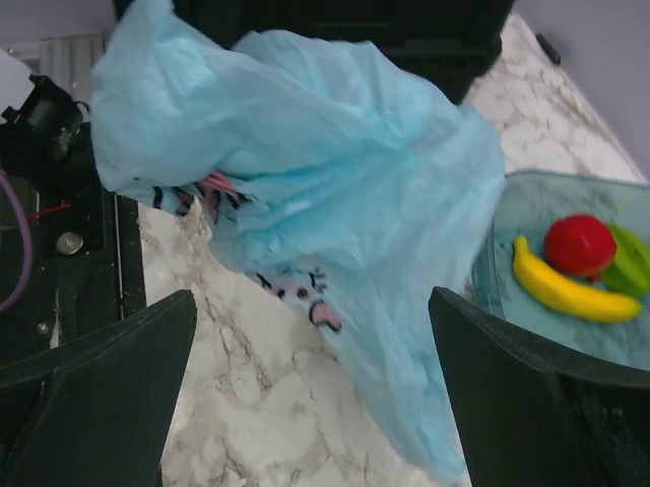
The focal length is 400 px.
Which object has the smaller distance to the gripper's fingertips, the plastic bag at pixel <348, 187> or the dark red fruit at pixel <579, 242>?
The plastic bag
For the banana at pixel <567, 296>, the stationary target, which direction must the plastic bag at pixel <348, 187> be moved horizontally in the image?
Right
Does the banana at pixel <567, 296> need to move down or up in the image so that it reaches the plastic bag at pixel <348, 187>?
Up
